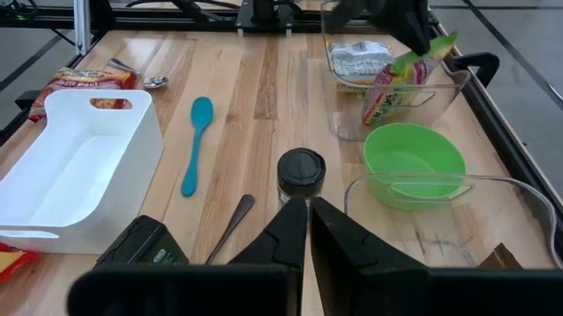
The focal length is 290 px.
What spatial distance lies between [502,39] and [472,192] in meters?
2.94

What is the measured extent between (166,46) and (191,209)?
423mm

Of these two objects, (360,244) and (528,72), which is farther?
(528,72)

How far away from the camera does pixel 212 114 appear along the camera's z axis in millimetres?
453

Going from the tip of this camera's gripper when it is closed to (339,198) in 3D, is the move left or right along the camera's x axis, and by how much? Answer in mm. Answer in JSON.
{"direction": "right", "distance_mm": 63}

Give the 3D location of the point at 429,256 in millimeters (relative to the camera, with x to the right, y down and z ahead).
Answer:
(164, 107, 312)

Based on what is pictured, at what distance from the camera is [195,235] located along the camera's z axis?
1.074 feet

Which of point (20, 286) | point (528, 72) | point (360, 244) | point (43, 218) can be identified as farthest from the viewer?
point (528, 72)

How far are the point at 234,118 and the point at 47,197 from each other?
0.879 ft

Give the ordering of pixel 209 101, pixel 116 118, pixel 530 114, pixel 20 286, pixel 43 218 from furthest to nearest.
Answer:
pixel 530 114, pixel 209 101, pixel 116 118, pixel 43 218, pixel 20 286

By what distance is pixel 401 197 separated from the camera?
0.32 meters

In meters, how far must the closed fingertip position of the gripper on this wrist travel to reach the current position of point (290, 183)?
0.14

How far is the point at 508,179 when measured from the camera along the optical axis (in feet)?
1.20

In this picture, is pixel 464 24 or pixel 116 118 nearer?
pixel 116 118

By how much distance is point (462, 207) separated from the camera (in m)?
0.35

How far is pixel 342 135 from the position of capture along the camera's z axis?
43.1cm

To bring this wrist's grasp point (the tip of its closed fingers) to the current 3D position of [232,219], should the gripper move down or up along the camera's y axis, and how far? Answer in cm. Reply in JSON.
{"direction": "down", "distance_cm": 5.3}

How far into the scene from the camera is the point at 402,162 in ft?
1.28

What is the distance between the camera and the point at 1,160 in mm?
399

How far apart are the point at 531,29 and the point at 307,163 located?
3.50m

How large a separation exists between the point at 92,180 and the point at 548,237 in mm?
562

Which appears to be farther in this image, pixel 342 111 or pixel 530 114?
pixel 530 114

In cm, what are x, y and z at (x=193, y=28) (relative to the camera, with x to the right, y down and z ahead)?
(-20.2, -30.1, 64.8)

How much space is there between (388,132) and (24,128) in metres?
0.55

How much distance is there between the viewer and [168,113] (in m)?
0.47

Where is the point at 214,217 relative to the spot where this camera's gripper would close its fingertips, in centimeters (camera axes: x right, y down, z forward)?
(-9.1, 5.1, 23.3)

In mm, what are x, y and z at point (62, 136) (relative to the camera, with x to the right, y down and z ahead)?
(-297, -32, 382)
